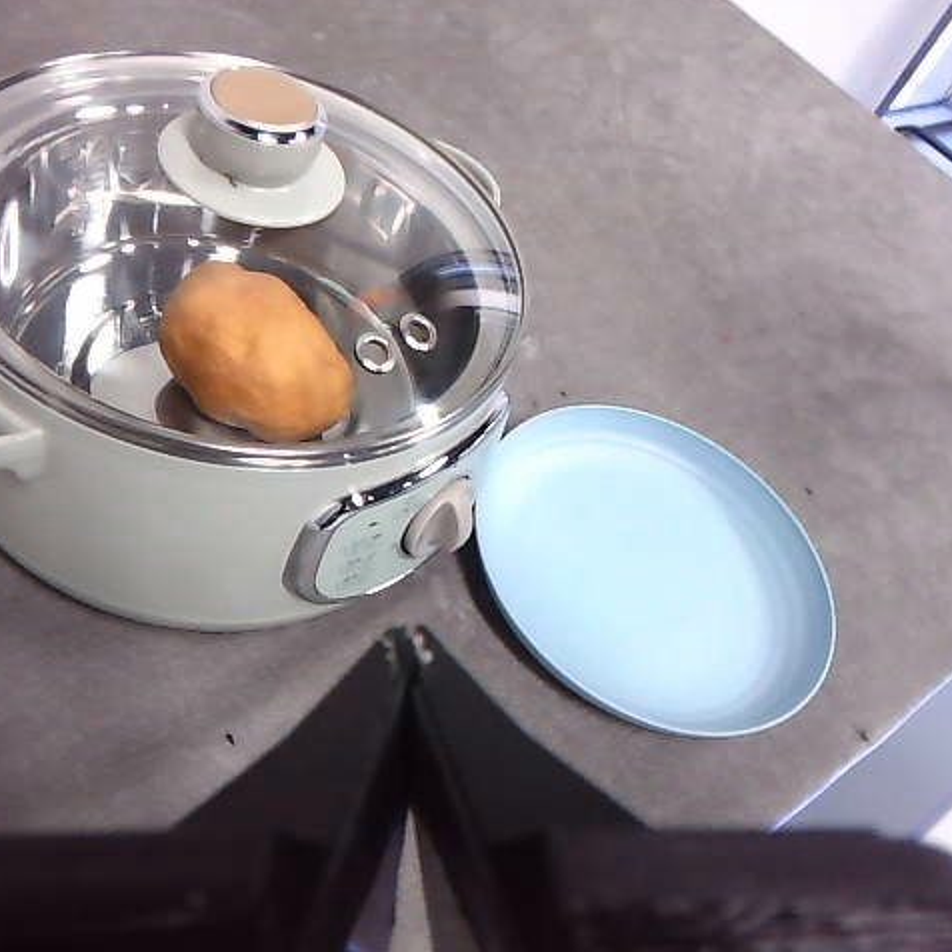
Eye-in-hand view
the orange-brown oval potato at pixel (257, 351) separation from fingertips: 10 inches
